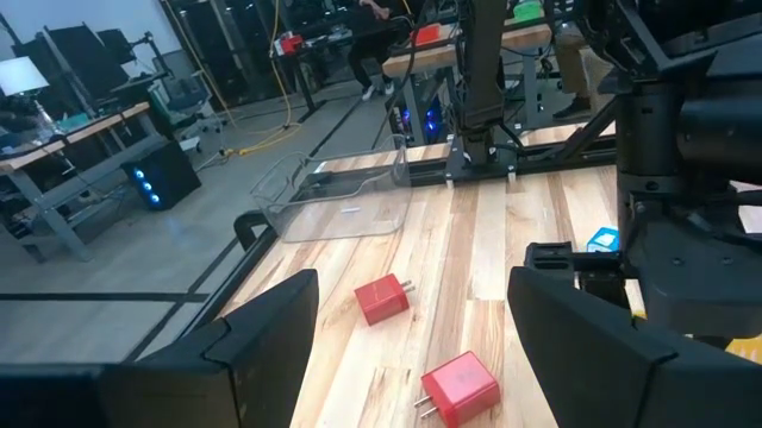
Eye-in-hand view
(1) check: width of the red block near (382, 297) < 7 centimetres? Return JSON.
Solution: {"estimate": true}
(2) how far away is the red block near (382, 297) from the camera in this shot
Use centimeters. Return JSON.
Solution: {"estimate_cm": 46.6}
